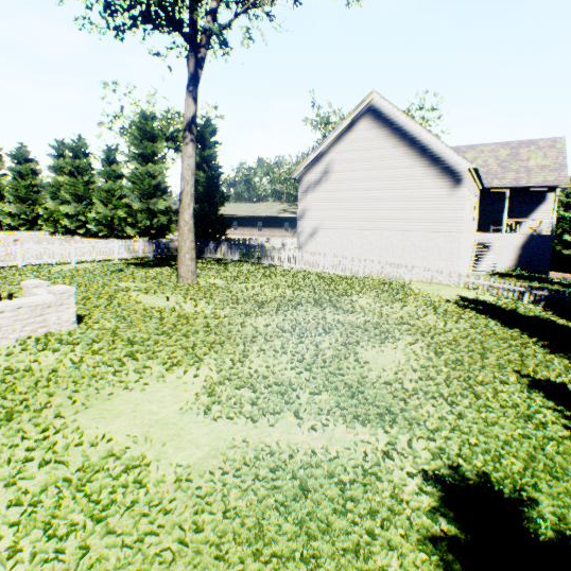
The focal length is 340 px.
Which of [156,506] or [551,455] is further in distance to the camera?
[551,455]

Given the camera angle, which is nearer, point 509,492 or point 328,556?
point 328,556

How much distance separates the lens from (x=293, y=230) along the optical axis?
49965 mm

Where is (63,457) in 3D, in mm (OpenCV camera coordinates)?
(-2588, 2012, 4206)

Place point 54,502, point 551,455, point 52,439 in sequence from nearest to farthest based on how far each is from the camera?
point 54,502
point 52,439
point 551,455

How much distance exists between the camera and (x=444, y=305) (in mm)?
12712

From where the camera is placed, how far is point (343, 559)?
316 centimetres

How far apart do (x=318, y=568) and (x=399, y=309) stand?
9400 millimetres

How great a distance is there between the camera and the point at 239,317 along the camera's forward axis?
9.98 metres

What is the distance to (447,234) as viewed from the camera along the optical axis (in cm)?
1785

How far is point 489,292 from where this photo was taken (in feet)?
49.7

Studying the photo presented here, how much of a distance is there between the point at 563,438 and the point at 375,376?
3.13 meters

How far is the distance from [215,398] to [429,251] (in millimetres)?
16287

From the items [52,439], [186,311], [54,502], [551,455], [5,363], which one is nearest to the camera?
[54,502]

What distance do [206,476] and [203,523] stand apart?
66cm

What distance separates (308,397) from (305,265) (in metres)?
15.9

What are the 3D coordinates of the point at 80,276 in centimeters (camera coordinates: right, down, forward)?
(-962, -46, 1658)

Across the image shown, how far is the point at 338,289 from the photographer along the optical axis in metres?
14.5

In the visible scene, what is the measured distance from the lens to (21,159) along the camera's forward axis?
43.5m

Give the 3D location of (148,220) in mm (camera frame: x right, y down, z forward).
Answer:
(-13177, -6363, 33430)

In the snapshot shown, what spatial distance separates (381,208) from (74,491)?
19.0 metres

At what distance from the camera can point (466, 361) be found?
7.84 m
